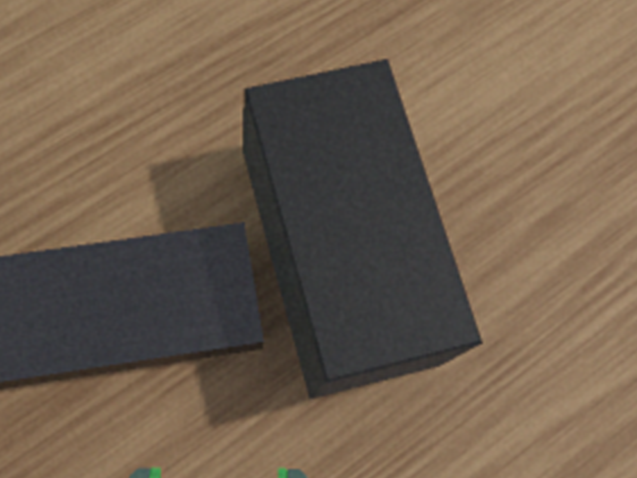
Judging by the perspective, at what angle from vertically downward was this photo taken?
20 deg
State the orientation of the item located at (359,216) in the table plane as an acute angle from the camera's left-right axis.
74 deg
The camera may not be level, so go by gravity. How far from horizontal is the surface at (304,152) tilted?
0 deg
